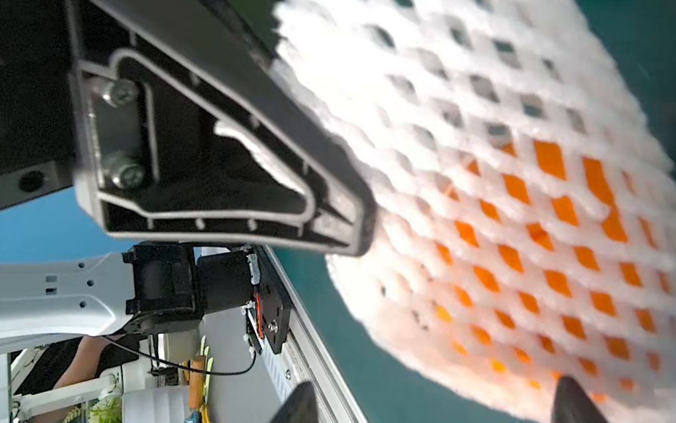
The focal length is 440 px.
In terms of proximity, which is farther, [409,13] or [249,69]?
[249,69]

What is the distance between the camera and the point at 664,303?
0.296 feet

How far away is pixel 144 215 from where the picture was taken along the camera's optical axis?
0.419 feet

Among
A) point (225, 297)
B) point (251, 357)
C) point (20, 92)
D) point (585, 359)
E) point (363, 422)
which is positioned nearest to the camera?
point (585, 359)

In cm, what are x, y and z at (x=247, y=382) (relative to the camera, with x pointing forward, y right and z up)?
(68.6, -11.6, -21.7)

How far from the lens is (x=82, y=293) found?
47.7 cm

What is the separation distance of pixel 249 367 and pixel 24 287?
297 mm

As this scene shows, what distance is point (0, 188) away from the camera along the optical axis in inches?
5.32

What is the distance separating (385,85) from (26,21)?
8.3cm

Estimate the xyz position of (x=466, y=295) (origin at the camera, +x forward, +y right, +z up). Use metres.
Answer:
(0.099, 0.030, -0.017)

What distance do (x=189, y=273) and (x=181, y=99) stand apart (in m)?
0.44

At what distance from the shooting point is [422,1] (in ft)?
0.24

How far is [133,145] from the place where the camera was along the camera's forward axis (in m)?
0.13

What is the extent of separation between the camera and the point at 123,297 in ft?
1.63

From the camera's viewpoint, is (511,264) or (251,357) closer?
(511,264)

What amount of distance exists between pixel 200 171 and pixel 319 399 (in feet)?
1.22

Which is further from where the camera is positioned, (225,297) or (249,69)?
(225,297)

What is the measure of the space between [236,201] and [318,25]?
0.166 ft

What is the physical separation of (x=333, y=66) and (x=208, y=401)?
0.92 m

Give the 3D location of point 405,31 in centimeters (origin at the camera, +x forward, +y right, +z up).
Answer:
(7.6, 1.2, 3.0)

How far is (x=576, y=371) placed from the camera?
96mm

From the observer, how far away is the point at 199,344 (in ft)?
3.19

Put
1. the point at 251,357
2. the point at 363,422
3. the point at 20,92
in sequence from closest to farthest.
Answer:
the point at 20,92 → the point at 363,422 → the point at 251,357
